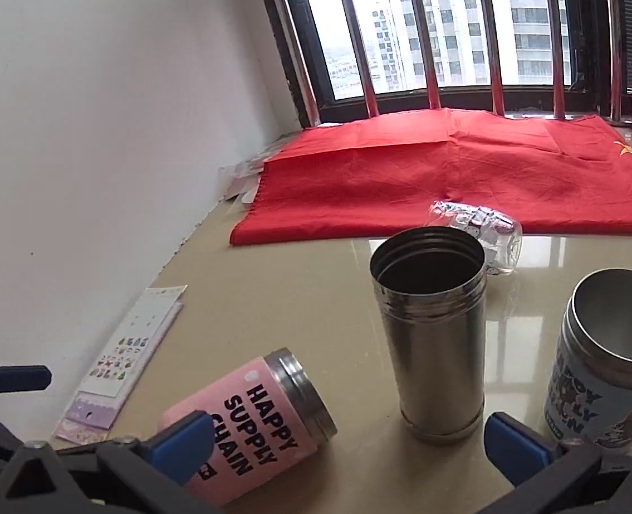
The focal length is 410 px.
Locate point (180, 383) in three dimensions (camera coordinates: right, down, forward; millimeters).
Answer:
(-144, 128, 403)

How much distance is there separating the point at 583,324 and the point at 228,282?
420 millimetres

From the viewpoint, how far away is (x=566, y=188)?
50.3 centimetres

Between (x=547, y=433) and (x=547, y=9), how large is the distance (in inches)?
32.08

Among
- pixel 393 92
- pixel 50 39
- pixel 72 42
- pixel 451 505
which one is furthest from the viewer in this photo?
pixel 393 92

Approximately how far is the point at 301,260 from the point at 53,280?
1.041ft

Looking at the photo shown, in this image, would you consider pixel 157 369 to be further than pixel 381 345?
Yes

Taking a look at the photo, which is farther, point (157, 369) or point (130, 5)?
point (130, 5)

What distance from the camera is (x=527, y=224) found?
1.507 ft

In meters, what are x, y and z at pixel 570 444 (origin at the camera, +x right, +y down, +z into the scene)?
(0.059, 0.042, 0.076)

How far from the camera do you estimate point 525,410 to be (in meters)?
0.27

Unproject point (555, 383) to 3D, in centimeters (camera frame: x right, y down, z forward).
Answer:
(15.1, 7.5, 22.0)

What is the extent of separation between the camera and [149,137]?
60.4 centimetres

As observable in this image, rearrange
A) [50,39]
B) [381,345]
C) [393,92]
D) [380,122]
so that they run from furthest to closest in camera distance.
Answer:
[393,92]
[380,122]
[50,39]
[381,345]

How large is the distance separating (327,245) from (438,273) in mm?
314

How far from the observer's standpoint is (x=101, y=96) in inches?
19.89

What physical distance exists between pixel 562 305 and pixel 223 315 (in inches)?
14.62

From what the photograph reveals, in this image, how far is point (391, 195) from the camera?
0.58 m

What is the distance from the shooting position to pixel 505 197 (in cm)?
51.9

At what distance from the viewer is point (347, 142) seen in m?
0.70

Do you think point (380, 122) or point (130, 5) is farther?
point (380, 122)

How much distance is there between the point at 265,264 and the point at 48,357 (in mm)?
305

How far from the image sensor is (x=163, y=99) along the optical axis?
0.64 metres
